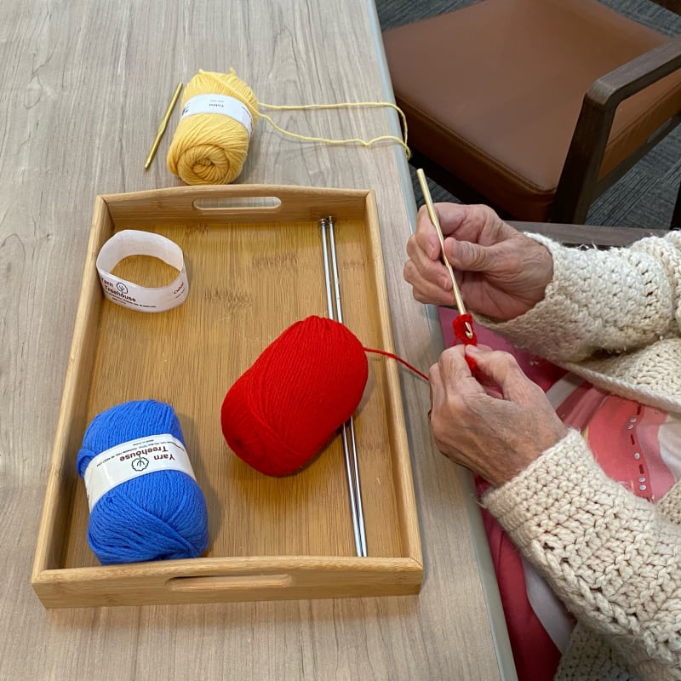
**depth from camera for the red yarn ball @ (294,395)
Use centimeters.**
83.2 centimetres

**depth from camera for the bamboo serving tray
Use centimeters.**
92.2 centimetres

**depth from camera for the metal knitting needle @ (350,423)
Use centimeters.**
89.4 centimetres

